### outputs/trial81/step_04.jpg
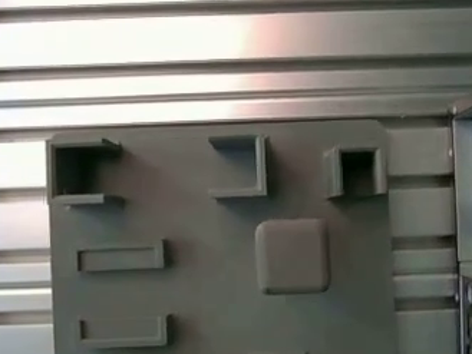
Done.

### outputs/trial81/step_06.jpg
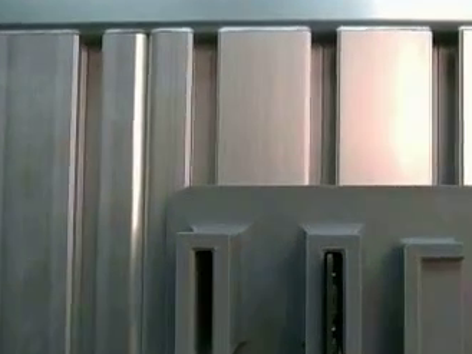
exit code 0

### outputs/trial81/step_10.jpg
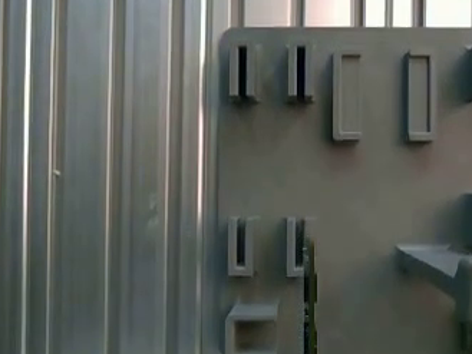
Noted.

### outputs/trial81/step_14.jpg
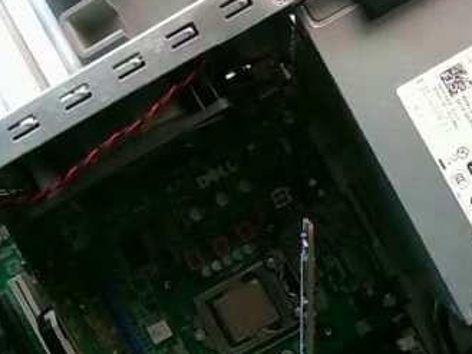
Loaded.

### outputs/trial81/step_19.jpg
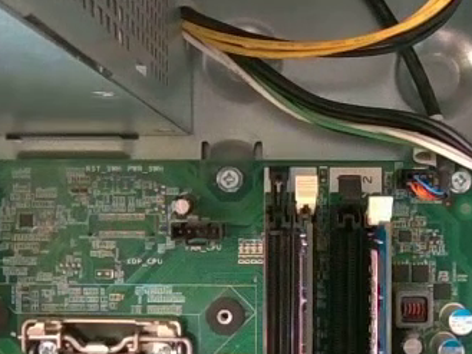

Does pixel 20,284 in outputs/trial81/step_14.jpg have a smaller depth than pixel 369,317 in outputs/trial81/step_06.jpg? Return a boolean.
false
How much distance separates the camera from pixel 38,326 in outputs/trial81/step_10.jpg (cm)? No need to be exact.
39
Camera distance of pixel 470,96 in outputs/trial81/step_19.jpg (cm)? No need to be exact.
19
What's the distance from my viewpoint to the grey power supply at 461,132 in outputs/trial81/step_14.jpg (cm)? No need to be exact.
21
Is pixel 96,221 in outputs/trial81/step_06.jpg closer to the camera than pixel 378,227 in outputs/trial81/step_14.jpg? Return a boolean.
true
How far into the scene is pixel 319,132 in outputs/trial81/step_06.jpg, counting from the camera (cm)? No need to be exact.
19
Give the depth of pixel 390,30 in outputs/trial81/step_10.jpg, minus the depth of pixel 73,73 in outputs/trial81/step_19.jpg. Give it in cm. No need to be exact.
27
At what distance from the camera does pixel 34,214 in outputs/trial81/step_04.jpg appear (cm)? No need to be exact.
38
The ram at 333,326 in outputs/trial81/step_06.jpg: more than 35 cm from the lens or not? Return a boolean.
false
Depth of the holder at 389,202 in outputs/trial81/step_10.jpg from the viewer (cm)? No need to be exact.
36
